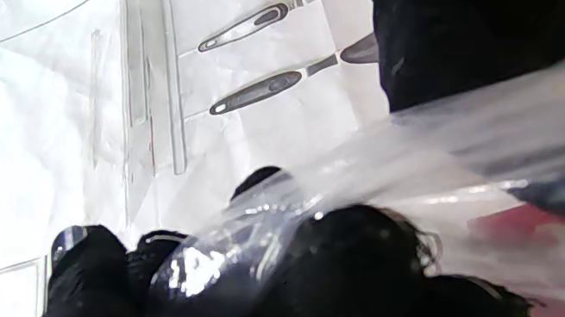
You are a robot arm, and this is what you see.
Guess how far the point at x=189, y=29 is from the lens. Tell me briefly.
74.3 cm, roughly.
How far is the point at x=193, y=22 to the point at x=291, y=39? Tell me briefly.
Approximately 17.0 cm.
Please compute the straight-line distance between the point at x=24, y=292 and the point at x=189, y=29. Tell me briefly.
47.0 cm
